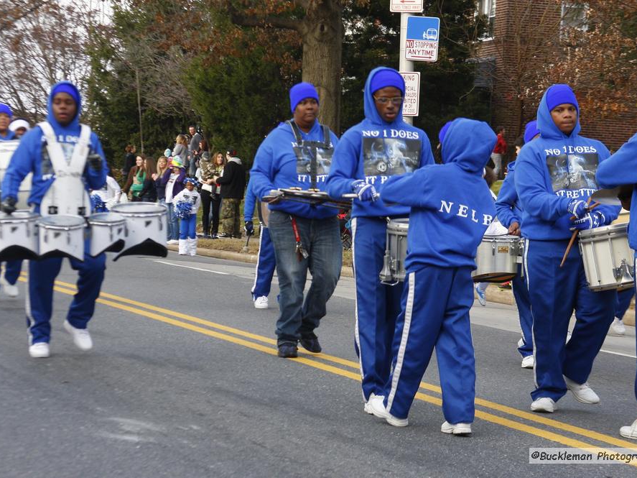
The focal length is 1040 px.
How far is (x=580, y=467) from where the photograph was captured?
562cm

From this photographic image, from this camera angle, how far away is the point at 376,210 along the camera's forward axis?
6774 mm

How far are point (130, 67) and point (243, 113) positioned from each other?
12491 mm

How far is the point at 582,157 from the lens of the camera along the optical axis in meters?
7.06

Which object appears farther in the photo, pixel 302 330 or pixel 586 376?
pixel 302 330

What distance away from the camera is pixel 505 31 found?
30.1m

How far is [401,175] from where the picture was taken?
254 inches

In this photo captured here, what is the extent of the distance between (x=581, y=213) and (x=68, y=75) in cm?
3674

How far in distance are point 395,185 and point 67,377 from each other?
10.2 feet

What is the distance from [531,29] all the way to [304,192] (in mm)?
23626

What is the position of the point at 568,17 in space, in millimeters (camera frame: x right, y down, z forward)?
(6006, -5315, 25042)

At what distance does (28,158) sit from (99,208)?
28.8 ft

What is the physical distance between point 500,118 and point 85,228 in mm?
25032

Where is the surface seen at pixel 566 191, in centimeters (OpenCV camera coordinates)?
(166, -32, 700)

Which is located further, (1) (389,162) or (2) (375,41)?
(2) (375,41)

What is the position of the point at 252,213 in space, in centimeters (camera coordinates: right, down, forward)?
(-75, -28, 1178)

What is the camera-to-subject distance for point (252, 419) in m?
6.53

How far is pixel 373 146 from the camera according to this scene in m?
6.81

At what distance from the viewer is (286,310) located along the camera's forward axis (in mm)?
8507

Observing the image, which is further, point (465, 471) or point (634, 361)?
point (634, 361)

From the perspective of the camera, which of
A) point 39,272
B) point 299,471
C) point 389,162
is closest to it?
point 299,471

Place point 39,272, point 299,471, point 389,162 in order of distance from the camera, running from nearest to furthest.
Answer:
point 299,471, point 389,162, point 39,272

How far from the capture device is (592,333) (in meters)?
6.95
